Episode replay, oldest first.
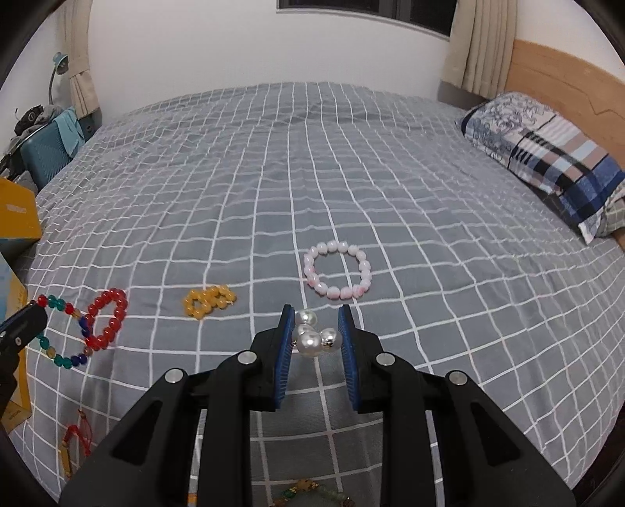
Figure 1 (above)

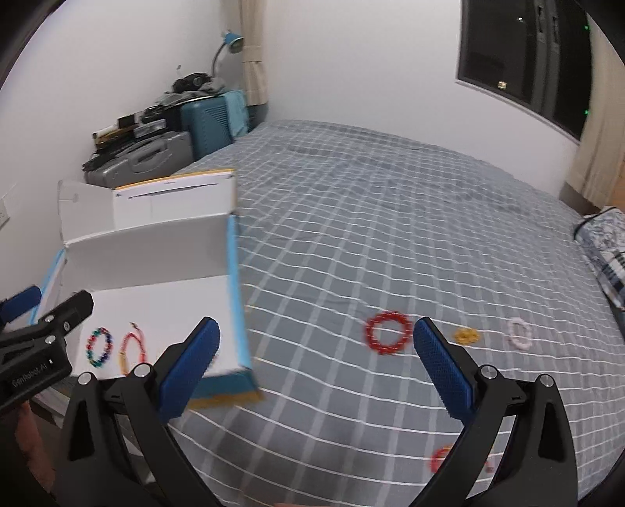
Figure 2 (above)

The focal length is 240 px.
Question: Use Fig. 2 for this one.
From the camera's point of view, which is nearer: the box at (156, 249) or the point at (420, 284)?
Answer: box at (156, 249)

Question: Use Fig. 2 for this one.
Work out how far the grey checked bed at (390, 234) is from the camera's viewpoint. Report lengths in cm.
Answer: 53.0

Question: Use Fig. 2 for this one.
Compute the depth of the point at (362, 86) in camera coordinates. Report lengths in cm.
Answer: 92.8

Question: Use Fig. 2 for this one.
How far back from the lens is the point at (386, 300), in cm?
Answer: 37.7

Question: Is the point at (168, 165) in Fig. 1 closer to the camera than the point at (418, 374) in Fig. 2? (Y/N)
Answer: N

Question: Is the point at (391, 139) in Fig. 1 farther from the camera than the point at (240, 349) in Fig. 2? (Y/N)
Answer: Y

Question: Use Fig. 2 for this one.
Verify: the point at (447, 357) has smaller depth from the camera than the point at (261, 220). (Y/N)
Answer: Y

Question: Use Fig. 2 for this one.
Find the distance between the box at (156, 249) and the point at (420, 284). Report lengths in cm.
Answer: 45.2

